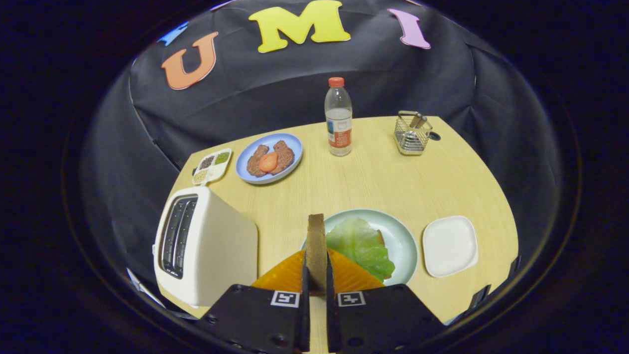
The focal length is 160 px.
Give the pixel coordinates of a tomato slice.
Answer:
(269, 157)

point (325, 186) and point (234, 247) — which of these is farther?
point (325, 186)

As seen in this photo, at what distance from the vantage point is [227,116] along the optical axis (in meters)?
0.575

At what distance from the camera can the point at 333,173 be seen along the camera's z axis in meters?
0.393

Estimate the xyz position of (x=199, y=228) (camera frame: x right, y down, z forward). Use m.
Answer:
(-0.140, 0.069, 0.147)

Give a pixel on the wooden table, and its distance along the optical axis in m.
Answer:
[375,182], 0.354 m

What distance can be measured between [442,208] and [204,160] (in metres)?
0.732

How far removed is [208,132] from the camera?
602 mm

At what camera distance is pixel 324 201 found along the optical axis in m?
0.339

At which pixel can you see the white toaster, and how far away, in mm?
(206, 247), 142 mm

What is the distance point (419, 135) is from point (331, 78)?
271 millimetres

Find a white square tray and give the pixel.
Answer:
(449, 245)

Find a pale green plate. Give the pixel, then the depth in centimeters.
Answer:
(402, 236), 24.1 centimeters

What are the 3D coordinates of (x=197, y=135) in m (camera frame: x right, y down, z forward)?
(-0.564, -0.230, 0.595)

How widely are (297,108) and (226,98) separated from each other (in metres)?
0.317

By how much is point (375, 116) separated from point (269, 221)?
67.6 centimetres

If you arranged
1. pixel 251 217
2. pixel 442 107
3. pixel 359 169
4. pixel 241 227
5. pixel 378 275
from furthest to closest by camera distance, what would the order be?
1. pixel 442 107
2. pixel 359 169
3. pixel 251 217
4. pixel 241 227
5. pixel 378 275

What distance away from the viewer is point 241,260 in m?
0.202

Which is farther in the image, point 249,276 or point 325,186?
point 325,186

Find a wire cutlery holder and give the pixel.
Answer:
(413,133)

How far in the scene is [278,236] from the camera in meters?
0.292

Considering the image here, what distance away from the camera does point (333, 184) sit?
368 mm

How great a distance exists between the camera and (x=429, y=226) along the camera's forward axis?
0.245m
